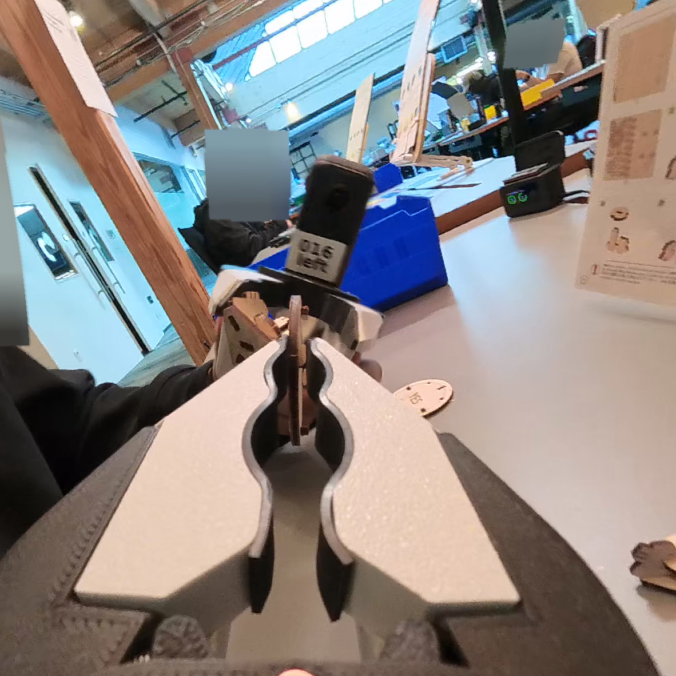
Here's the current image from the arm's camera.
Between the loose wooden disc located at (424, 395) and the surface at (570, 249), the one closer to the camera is the loose wooden disc located at (424, 395).
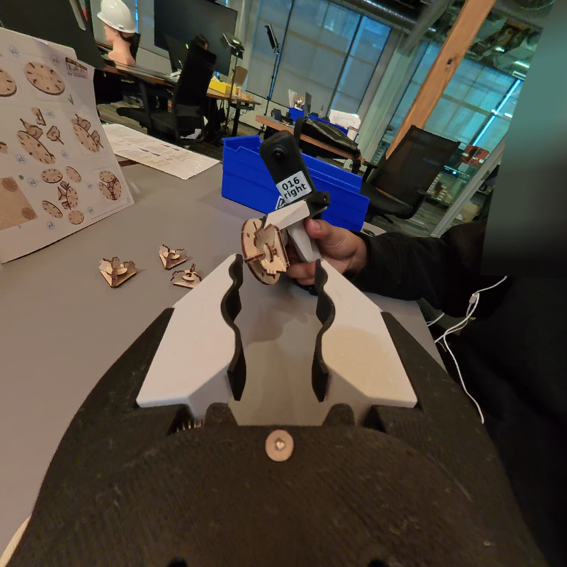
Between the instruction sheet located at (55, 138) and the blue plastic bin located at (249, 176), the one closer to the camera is the instruction sheet.
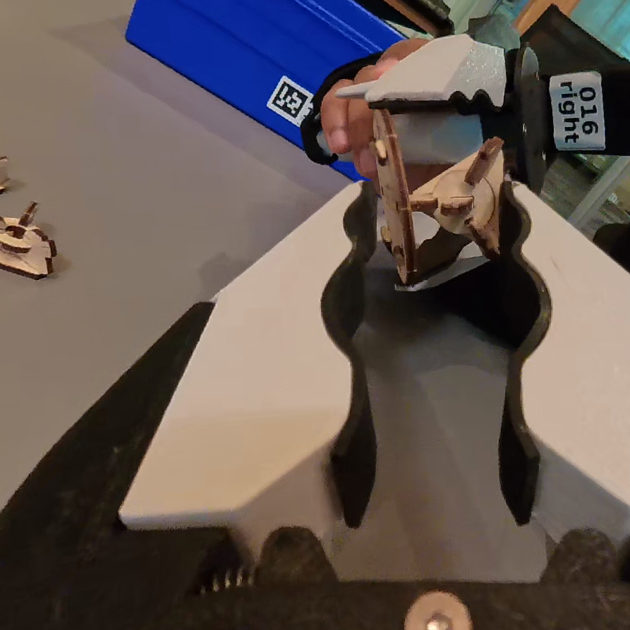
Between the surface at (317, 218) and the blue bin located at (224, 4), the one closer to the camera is the surface at (317, 218).
